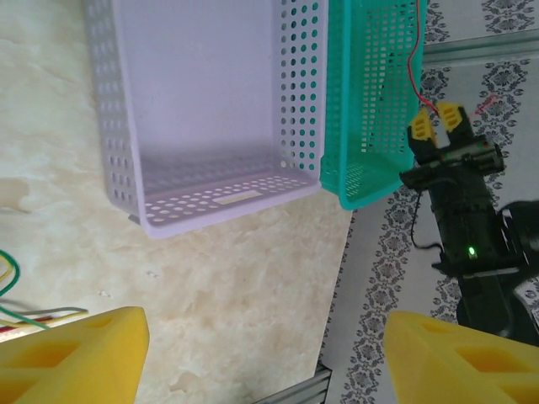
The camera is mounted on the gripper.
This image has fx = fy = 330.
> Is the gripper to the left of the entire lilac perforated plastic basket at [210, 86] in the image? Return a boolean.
false
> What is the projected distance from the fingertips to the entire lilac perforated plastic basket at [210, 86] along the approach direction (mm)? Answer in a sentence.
The along-axis distance from the fingertips to the entire lilac perforated plastic basket at [210, 86] works out to 328 millimetres.
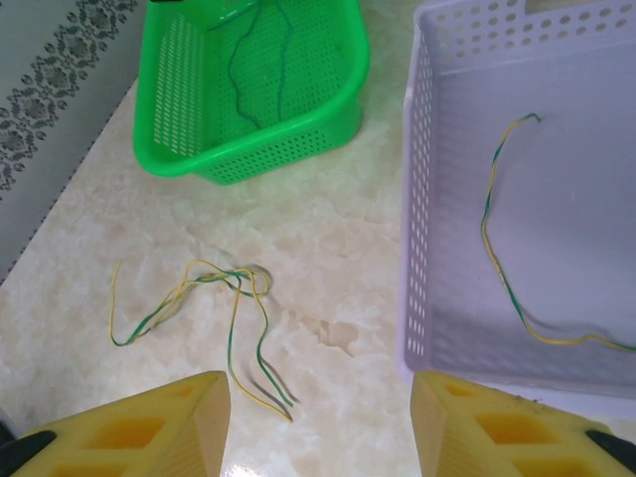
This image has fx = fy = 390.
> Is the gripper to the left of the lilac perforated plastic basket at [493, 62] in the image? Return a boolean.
true
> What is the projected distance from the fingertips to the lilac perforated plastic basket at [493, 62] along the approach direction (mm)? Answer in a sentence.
The along-axis distance from the fingertips to the lilac perforated plastic basket at [493, 62] works out to 365 millimetres.
